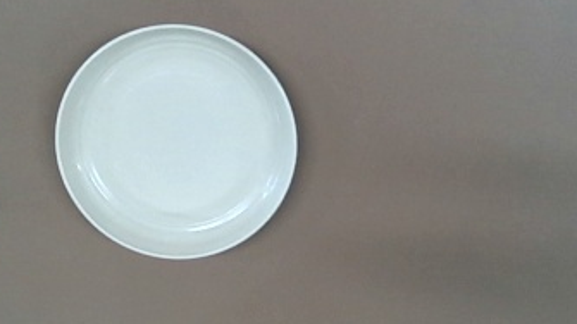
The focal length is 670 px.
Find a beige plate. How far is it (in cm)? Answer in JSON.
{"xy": [178, 142], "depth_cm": 57.1}
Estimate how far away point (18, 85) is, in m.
0.566
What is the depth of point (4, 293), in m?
0.613
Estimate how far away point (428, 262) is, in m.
0.596
